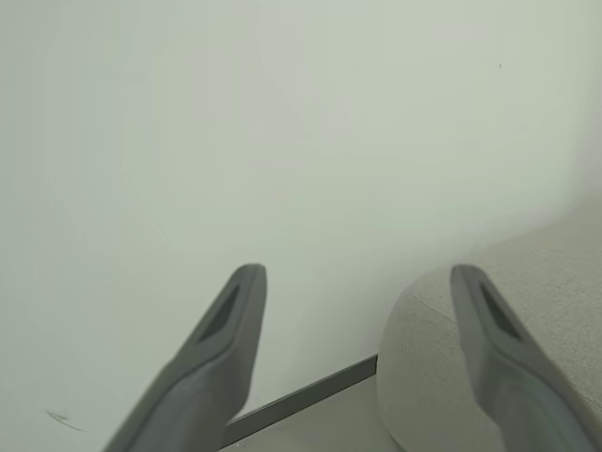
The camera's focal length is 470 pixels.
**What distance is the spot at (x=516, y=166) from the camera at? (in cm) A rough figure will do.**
103 centimetres

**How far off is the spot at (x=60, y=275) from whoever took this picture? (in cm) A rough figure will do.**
68 centimetres

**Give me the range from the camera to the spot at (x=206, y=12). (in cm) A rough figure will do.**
65 centimetres

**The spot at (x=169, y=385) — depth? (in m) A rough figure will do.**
0.07 metres

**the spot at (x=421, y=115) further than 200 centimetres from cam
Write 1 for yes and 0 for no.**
0

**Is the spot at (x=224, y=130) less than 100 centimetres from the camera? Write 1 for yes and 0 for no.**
1

